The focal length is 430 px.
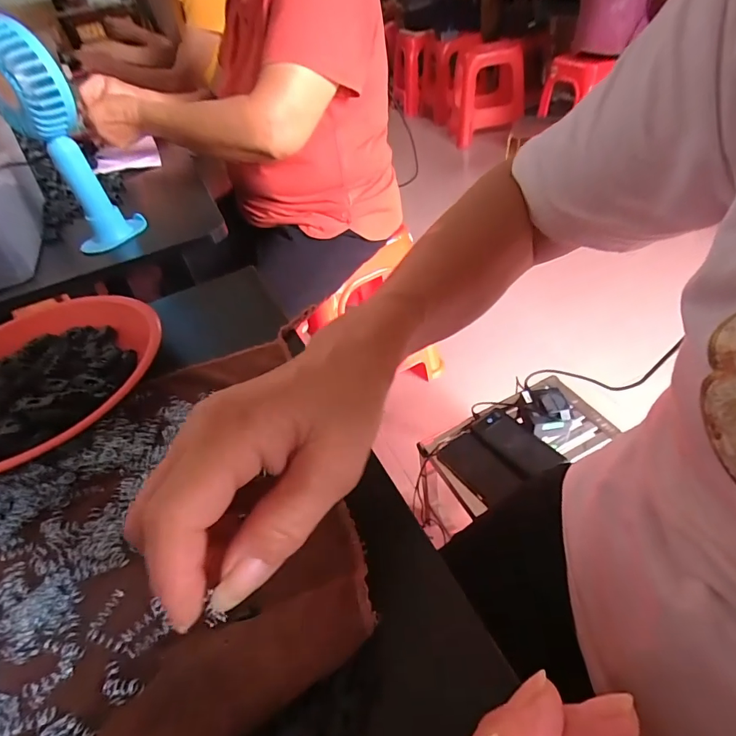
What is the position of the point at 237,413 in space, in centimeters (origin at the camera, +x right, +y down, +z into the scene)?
(-4.7, 1.7, 15.6)

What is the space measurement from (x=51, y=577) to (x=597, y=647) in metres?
0.331

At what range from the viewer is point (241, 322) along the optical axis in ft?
1.516

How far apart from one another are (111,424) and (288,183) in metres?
0.675

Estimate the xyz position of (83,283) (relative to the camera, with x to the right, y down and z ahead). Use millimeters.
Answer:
(-337, -100, 518)

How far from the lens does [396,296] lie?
232 millimetres

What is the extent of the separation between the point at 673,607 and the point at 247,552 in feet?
0.782

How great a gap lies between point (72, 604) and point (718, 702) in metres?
0.329

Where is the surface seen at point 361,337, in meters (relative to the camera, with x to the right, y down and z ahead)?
(-0.003, -0.015, 0.211)

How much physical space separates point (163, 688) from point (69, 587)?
8.5cm

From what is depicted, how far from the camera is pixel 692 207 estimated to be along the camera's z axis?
241 millimetres

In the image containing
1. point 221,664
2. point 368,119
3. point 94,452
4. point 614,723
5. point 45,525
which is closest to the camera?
point 614,723

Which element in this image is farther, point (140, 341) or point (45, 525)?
point (140, 341)

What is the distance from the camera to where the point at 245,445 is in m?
0.155

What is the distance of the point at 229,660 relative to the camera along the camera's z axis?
7.04 inches

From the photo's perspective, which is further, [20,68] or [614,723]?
[20,68]

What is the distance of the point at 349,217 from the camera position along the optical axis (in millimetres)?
877

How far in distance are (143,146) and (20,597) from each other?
0.828 m

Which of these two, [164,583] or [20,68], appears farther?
[20,68]

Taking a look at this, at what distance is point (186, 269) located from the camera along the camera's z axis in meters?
0.563

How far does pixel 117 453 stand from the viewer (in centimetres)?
27.6

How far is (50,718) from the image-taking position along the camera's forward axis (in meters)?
0.184

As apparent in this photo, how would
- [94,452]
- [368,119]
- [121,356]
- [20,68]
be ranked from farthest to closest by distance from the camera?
1. [368,119]
2. [20,68]
3. [121,356]
4. [94,452]
